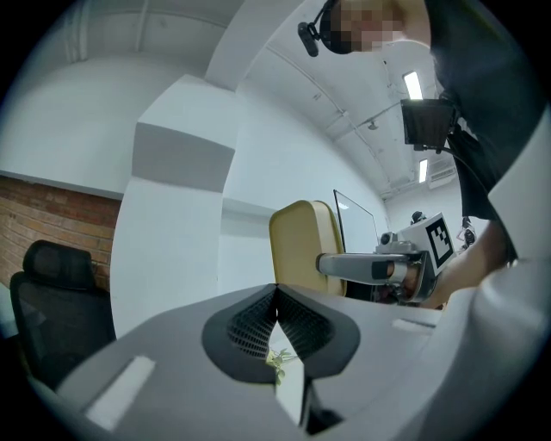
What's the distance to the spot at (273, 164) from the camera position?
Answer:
approx. 36.4in
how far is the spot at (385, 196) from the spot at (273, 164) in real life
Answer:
approx. 192.6in
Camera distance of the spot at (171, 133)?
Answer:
approx. 13.8in
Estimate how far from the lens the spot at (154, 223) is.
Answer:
approx. 15.0in
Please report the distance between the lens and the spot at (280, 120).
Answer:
approx. 47.0in
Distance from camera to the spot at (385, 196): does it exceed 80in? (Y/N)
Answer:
Y
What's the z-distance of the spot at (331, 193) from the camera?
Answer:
approx. 53.9in
